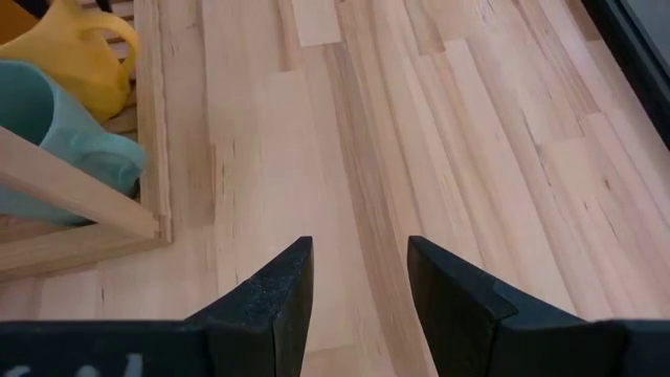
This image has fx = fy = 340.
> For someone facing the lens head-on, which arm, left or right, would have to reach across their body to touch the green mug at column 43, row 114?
left
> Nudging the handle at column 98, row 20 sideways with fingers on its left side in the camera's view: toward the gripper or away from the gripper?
toward the gripper
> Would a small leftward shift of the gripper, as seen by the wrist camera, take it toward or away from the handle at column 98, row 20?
toward
